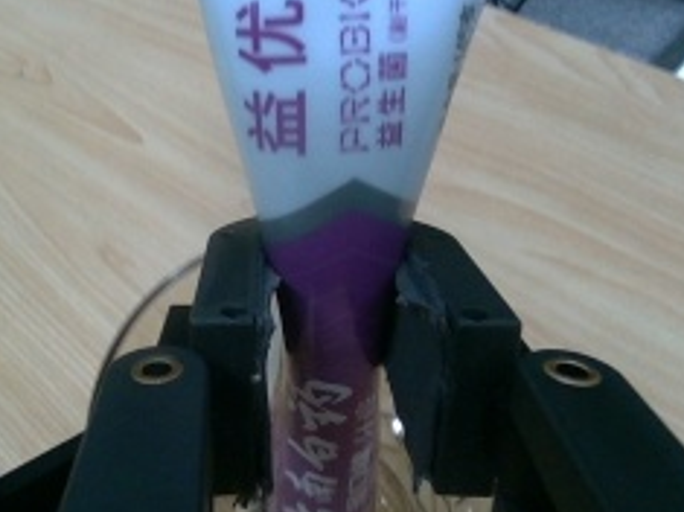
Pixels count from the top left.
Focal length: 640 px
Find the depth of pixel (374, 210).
~3.2 inches.
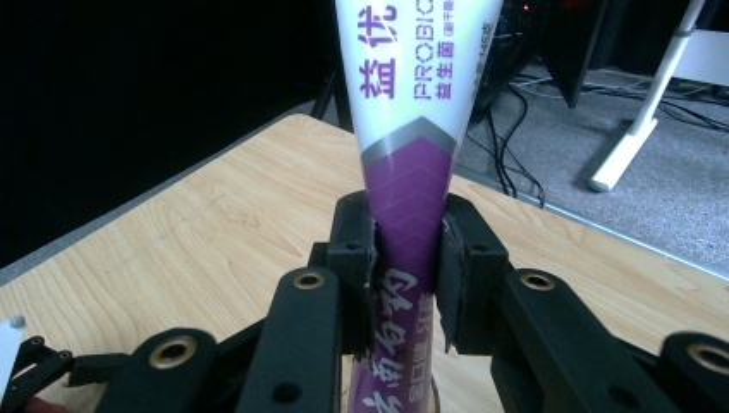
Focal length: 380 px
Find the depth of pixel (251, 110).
~44.9 inches.
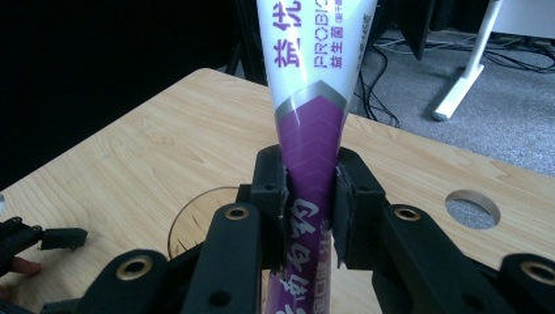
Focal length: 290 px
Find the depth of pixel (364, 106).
~54.3 inches.
